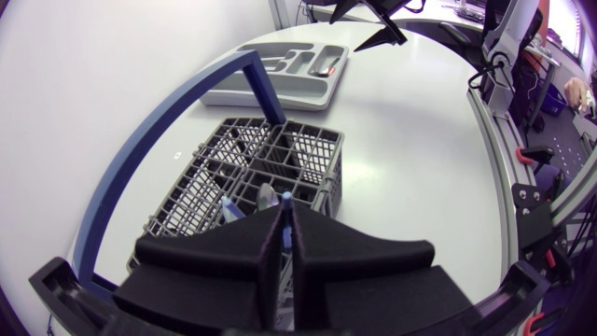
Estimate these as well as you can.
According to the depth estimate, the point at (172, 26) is 57.9 centimetres from the camera.
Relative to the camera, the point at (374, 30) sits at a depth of 67.6 centimetres.
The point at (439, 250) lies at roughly 19.5 centimetres from the camera.
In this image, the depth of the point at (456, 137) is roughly 29.5 centimetres.
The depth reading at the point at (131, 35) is 44.3 centimetres.
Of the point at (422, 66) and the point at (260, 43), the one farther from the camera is the point at (260, 43).
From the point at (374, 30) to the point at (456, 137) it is 58.9 centimetres.
